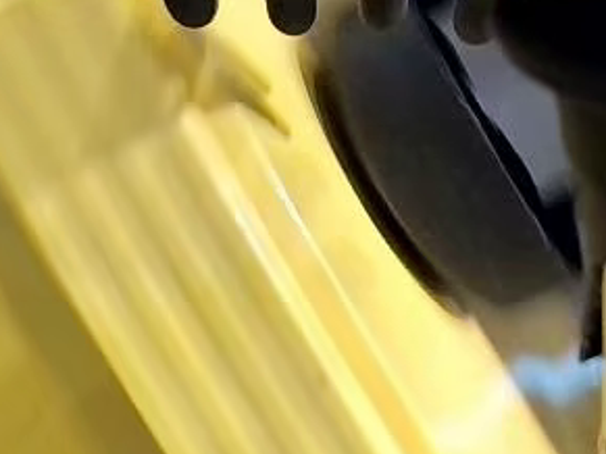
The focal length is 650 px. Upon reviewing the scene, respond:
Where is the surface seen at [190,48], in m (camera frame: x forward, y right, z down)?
(0.185, -0.032, -0.052)

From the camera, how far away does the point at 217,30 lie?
0.19 m

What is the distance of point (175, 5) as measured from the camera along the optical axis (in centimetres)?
14.2

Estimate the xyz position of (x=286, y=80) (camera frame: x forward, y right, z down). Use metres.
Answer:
(0.224, -0.006, -0.052)

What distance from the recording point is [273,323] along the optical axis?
0.555ft

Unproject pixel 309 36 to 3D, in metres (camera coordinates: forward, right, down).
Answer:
(0.218, 0.002, -0.065)

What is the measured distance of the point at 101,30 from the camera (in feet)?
0.53

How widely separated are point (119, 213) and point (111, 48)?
42 millimetres

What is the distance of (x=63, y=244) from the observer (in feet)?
0.54

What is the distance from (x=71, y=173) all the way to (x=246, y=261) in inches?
1.92

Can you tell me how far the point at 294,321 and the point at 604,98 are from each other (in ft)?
0.42

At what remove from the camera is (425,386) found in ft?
0.63

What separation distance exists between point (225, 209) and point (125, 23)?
5.3cm

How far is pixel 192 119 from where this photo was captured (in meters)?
0.17

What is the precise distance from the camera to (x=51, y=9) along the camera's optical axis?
0.16 m

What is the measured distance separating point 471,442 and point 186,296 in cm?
9.0

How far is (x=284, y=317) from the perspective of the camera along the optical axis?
6.66 inches
